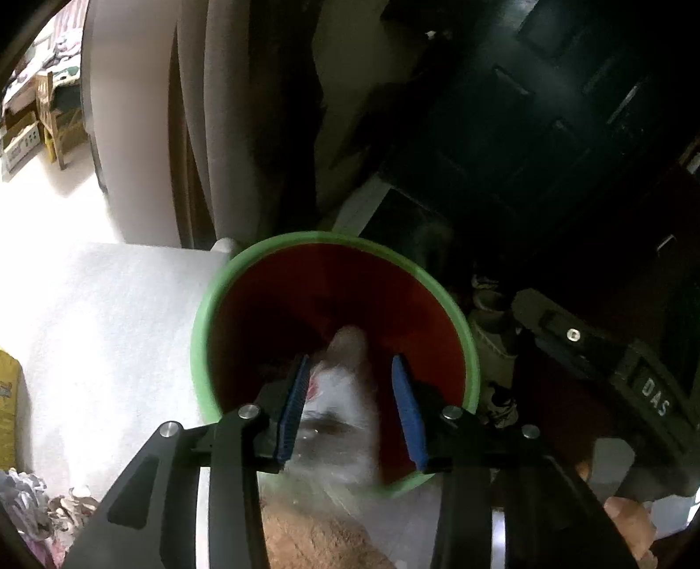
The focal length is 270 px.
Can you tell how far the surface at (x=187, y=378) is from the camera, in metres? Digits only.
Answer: 0.177
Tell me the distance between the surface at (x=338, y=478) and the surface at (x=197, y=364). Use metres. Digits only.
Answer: 0.116
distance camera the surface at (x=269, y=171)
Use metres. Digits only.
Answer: 0.273
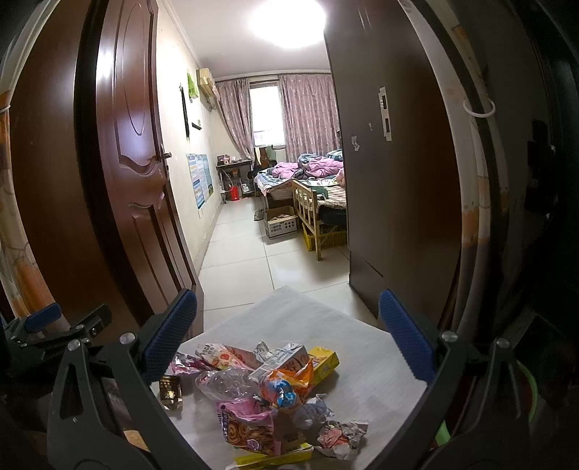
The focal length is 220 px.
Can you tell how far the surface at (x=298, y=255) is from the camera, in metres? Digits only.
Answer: 1.829
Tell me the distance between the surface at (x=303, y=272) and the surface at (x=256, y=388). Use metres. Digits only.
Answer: 1.335
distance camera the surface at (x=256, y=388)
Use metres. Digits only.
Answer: 0.267
